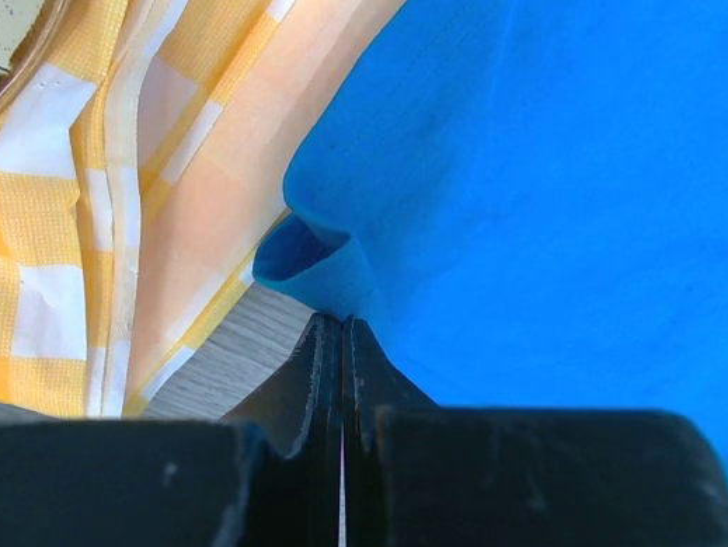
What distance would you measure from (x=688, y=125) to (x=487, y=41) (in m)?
0.076

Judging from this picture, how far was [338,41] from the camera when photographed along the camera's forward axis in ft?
0.478

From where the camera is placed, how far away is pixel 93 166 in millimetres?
122

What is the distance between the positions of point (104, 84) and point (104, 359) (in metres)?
0.072

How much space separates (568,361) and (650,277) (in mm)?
43

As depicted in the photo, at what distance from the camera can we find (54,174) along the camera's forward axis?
0.386ft

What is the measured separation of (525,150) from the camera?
0.174m

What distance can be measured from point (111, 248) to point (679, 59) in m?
0.177

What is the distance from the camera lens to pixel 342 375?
0.328 ft

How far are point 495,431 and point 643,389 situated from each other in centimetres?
21.7

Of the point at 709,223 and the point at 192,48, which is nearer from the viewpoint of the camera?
the point at 192,48

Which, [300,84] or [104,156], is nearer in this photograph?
[104,156]

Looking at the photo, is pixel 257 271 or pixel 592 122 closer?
pixel 257 271

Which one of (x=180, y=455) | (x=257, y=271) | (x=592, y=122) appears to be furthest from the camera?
(x=592, y=122)

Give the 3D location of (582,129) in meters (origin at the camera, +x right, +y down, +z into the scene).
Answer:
(0.069, -0.046, 0.175)

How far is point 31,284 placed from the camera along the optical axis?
13.3cm

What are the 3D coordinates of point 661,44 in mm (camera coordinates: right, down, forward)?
(91, -70, 167)

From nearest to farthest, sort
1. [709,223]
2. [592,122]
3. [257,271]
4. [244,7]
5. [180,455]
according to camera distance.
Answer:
[180,455] < [244,7] < [257,271] < [592,122] < [709,223]

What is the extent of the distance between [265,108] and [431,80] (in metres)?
0.049

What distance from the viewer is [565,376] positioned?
0.703 feet

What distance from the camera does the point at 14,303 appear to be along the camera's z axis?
13.4 cm

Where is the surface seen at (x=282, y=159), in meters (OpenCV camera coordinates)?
(-0.023, -0.032, 0.154)

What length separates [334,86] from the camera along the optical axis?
0.494 ft
